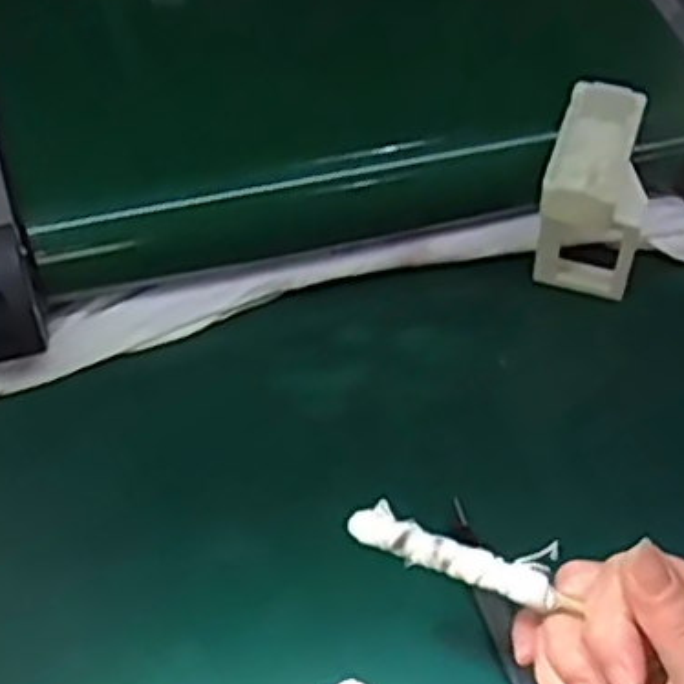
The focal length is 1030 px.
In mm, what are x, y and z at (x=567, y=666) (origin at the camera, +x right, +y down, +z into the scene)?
(78, 111, 337)

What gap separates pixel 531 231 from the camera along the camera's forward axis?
0.611m

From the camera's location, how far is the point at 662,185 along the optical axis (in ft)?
2.235

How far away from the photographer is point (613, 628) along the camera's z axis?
0.322 m

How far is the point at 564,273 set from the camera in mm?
623

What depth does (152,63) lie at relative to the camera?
63.2 cm

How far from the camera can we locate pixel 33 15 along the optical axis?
646 millimetres

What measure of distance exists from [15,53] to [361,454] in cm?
29.5

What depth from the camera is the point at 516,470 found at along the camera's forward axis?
562 mm

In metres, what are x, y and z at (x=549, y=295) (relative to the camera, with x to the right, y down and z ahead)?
(0.128, -0.027, 0.634)

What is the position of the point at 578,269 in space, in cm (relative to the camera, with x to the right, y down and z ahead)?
(14.2, -4.2, 62.0)

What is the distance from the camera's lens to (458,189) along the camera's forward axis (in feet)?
1.977

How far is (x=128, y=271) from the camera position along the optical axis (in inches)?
23.37

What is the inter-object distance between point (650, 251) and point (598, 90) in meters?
0.109
